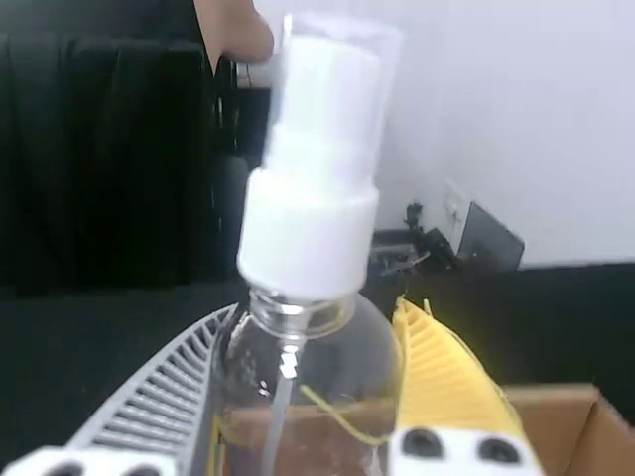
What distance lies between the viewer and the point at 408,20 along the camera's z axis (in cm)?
150.3

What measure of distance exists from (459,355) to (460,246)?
1.484 meters

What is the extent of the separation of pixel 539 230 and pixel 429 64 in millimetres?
732

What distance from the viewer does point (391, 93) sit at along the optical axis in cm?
162.2

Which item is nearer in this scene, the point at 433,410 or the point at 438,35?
the point at 433,410

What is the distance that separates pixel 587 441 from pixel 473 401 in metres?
0.144

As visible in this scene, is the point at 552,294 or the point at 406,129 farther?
the point at 406,129

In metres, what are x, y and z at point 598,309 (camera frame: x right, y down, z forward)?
(0.224, 0.059, 0.346)

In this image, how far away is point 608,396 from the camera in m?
0.271

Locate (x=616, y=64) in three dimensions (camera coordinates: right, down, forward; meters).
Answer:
(0.560, -0.303, 0.811)

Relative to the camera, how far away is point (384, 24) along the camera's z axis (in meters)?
1.540

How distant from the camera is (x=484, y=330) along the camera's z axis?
320 millimetres

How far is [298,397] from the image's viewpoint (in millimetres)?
92

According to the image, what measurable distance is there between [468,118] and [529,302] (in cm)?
114.7

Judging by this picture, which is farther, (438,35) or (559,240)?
(438,35)

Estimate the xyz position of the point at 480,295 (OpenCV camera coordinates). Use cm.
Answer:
(13.7, 4.9, 35.6)

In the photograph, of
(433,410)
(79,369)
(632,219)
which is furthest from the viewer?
(632,219)

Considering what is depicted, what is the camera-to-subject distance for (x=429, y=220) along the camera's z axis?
1.747 m

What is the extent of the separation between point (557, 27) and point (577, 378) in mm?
927

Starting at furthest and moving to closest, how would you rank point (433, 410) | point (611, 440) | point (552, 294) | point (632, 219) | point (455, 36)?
1. point (455, 36)
2. point (632, 219)
3. point (552, 294)
4. point (611, 440)
5. point (433, 410)

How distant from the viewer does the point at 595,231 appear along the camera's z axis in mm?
898

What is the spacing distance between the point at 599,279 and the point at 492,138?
95.3cm

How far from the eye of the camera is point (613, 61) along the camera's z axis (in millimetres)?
818
